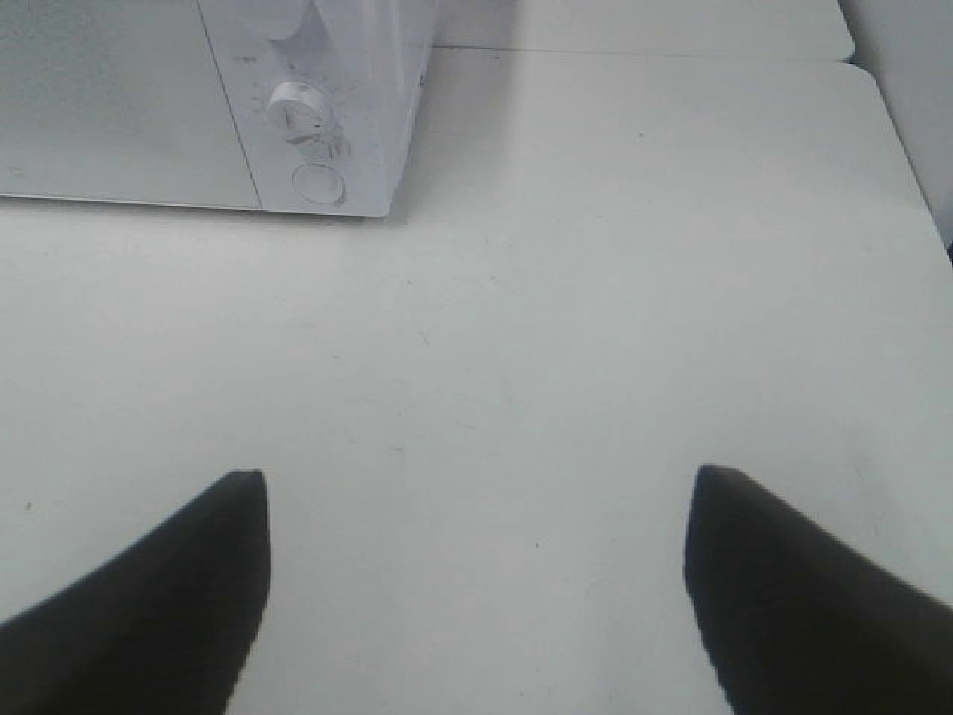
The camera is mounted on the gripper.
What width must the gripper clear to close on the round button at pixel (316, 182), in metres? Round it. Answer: Roughly 0.04 m
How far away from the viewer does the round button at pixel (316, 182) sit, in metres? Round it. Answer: Roughly 0.51 m
